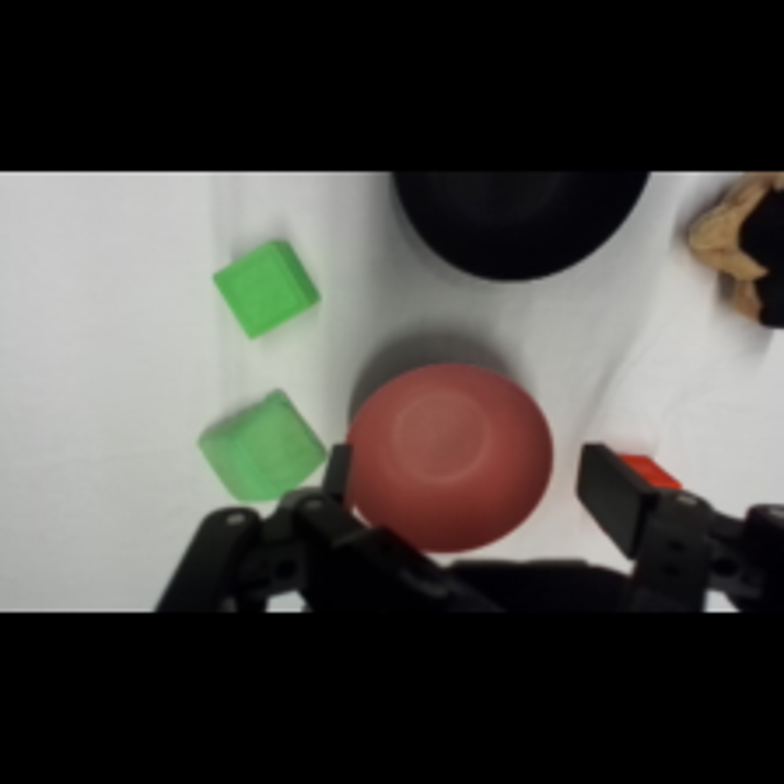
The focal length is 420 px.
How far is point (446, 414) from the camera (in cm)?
39.7
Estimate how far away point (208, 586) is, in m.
0.08
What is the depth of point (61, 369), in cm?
39.1
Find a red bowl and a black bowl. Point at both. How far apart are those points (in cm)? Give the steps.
Red bowl: at (449, 460), depth ≈ 41.1 cm
Black bowl: at (484, 225), depth ≈ 34.8 cm
Difference across the image ≈ 20.4 cm
Depth difference = 41.1 − 34.8 = 6.3 cm
Distance = √(difference across the image² + depth difference²) = √(20.4² + 6.3²) = 21.4 cm
